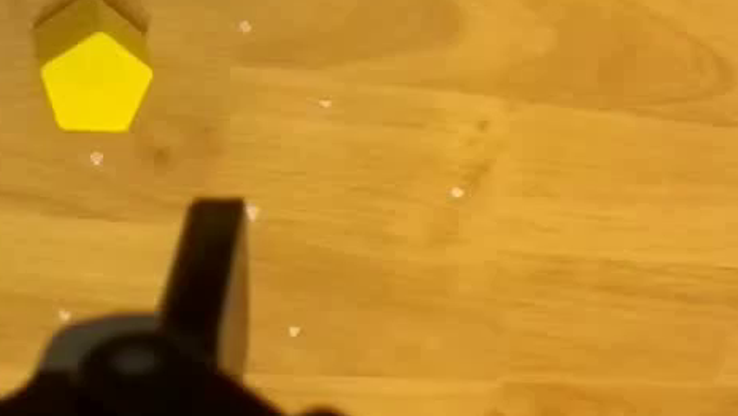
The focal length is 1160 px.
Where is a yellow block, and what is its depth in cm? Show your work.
Position in the image: (84, 37)
Opposite edges: (41, 79), (146, 53)
Size in the image = √((146 − 41)² + (79 − 53)²) = 108 px
Physical size ≈ 3.9 cm
Depth = focal length × physical size ÷ size in the image = 1160 × 3.9 ÷ 108 = 41.9 cm
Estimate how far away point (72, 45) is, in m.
0.42
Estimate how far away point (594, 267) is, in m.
0.58
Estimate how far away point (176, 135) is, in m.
0.48
